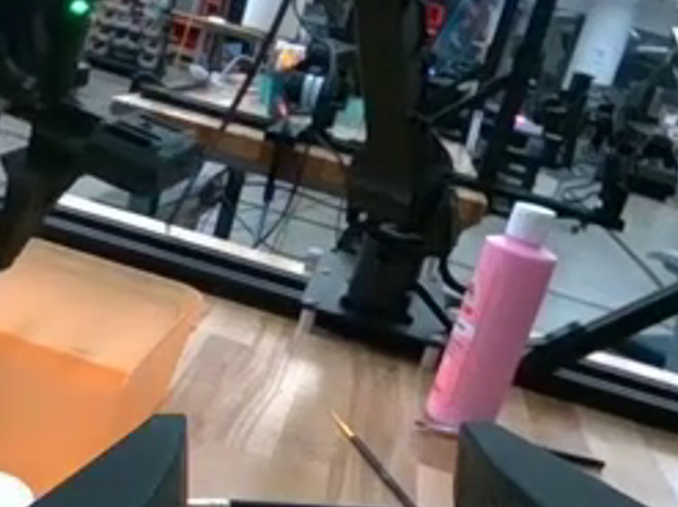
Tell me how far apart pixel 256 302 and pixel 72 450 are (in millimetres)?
411

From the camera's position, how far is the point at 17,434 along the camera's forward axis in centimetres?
39.8

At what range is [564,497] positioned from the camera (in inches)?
3.30

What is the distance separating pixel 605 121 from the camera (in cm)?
383.0

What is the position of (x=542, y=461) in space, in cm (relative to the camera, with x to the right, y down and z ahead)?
(2.0, 2.1, 9.2)

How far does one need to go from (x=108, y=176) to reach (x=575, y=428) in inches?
19.80

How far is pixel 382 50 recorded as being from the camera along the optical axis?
0.66m

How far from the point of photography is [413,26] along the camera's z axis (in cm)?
64.3

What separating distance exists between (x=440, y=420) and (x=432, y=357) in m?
0.13

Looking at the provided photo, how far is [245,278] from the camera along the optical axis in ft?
2.73

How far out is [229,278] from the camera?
82.4 cm

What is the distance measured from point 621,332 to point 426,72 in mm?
326

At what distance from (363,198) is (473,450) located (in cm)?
66.5

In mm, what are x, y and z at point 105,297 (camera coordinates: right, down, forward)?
(-163, 31, 606)

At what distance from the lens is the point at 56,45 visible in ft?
1.20

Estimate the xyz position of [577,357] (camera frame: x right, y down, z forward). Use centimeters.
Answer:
(22.0, 9.9, 85.1)

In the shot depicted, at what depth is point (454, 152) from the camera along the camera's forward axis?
0.85 meters
